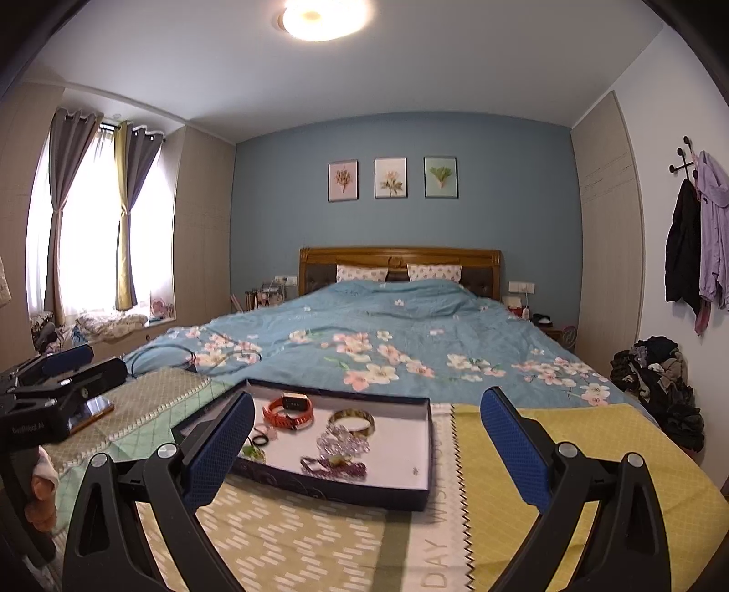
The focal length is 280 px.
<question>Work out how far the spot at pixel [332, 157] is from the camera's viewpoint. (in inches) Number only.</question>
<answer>94.4</answer>
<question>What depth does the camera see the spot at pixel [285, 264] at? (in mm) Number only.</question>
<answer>2693</answer>
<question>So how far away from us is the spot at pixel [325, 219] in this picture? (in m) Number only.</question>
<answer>2.523</answer>
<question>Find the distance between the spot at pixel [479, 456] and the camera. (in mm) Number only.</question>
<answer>281</answer>
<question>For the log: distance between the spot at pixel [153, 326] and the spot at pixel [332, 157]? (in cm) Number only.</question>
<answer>227.2</answer>
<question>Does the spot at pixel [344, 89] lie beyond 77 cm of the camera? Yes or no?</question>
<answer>yes</answer>
